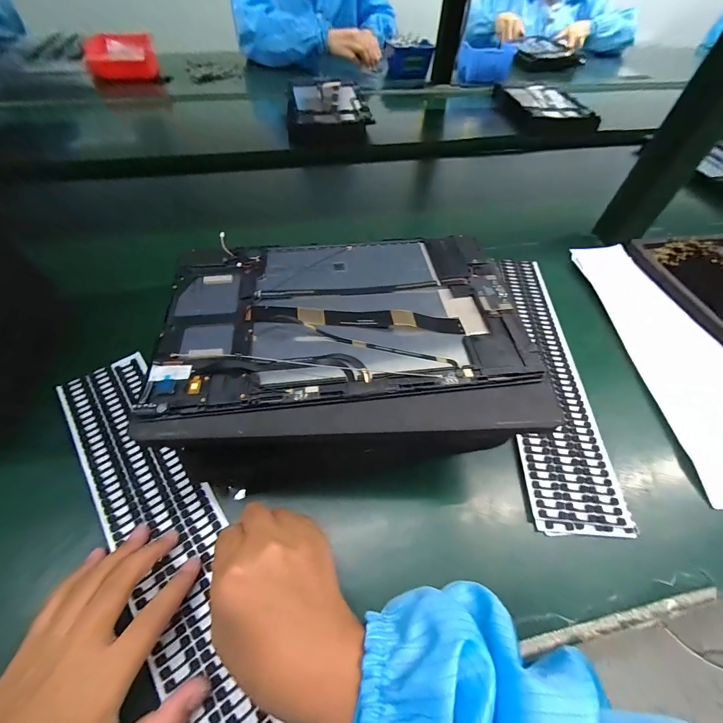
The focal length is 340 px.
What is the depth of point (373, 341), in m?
0.227
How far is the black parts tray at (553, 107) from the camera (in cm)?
77.0
